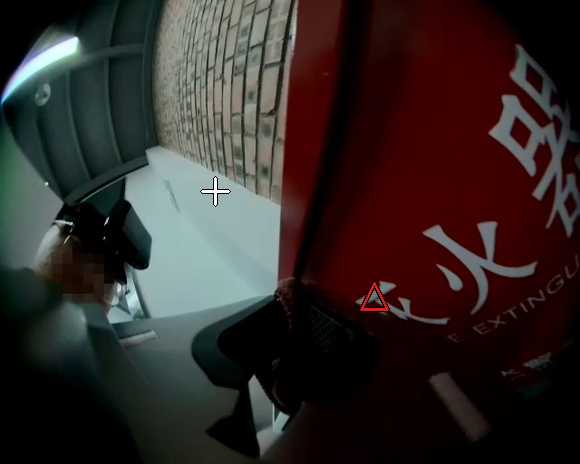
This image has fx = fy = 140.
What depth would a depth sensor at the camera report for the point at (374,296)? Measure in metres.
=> roughly 0.078 meters
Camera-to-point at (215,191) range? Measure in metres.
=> roughly 0.457 meters
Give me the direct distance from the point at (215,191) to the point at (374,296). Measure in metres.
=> roughly 0.533 meters
